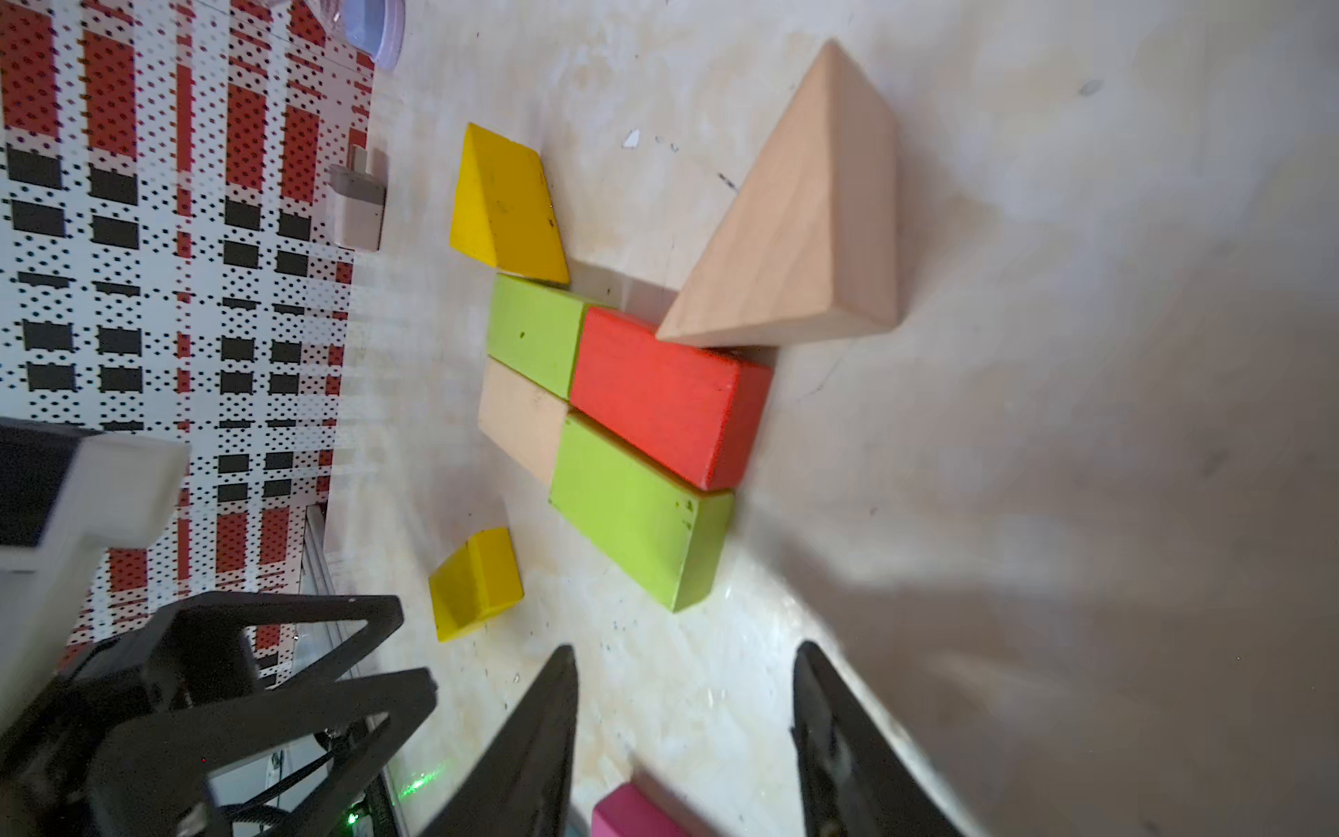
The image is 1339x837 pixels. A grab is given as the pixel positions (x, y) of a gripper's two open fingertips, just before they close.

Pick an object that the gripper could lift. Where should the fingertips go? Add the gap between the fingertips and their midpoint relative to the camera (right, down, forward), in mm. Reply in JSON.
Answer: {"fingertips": [[747, 150], [990, 415]], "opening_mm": 75, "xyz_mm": [35, -28, 94]}

